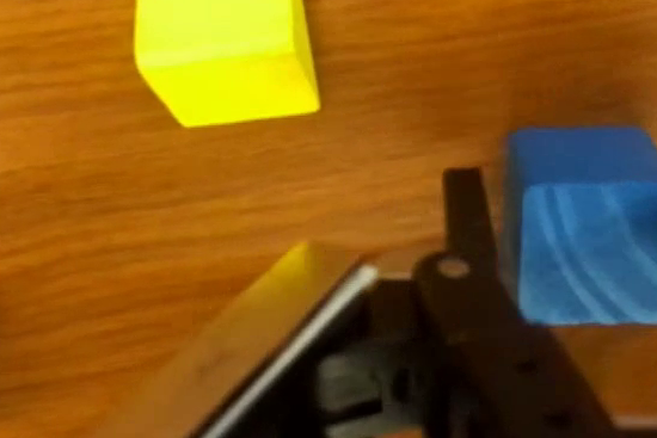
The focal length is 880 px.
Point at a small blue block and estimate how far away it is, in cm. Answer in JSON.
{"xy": [591, 235], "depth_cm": 15.9}
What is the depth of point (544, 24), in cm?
17.8
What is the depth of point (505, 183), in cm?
18.0
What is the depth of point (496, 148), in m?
0.187
